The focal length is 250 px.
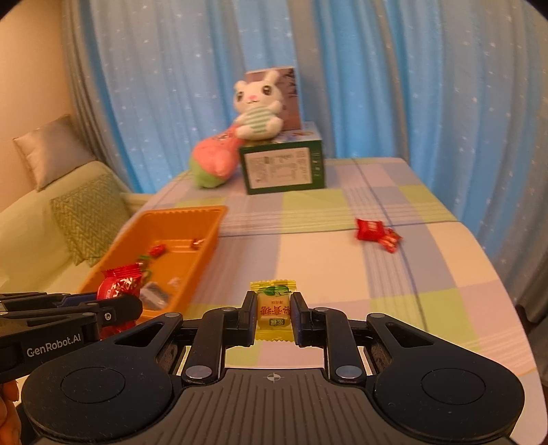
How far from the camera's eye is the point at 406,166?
70.3 centimetres

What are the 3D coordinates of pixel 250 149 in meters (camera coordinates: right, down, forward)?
(-0.055, -0.213, 0.598)

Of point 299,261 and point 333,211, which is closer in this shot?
point 299,261

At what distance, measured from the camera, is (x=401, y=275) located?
0.371 m

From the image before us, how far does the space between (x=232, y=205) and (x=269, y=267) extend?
252 millimetres

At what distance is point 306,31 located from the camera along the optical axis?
0.601 meters

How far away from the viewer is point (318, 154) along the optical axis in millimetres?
589

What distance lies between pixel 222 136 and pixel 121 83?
0.908 m

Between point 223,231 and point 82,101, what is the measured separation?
1492 mm

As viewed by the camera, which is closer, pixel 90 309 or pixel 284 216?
pixel 90 309

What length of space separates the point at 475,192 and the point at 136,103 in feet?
5.351

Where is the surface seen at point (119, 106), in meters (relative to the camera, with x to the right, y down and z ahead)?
(-0.870, -0.736, 1.118)

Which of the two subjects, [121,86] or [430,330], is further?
[121,86]

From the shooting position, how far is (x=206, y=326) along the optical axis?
0.083m

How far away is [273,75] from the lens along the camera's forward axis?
0.580 m

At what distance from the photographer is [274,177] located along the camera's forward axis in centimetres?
63.3

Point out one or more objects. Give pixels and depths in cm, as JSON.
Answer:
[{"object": "little yellow candy", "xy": [274, 310], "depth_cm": 13.8}]

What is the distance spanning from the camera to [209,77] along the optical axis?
856mm
